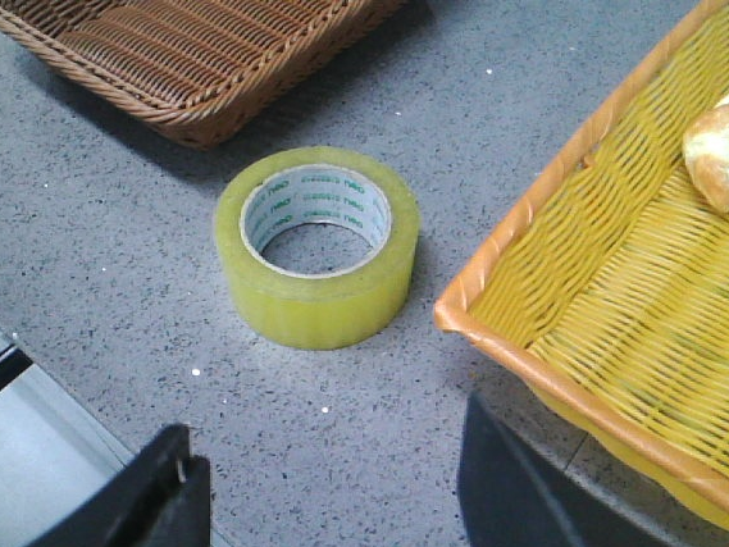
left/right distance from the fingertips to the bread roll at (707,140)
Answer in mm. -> 222 mm right, approximately.
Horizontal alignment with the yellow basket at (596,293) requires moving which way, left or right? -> The yellow basket at (596,293)? right.
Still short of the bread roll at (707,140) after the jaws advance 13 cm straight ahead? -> Yes
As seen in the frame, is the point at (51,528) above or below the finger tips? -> In the frame, the point at (51,528) is below the finger tips.
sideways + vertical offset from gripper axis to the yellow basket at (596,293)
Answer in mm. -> Shift 148 mm right and 52 mm down.
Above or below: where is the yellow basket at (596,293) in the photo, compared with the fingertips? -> The yellow basket at (596,293) appears above the fingertips in the photo.
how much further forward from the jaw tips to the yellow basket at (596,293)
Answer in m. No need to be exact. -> Close to 0.23 m.
